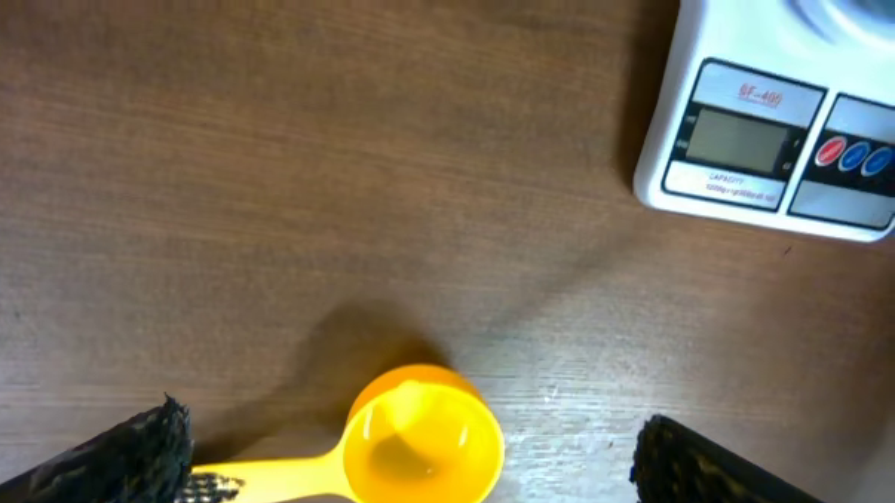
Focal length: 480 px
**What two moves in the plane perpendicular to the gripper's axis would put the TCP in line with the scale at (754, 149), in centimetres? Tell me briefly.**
Shift 15 cm right and 3 cm up.

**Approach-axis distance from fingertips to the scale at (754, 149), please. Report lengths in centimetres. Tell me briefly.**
14 cm more.

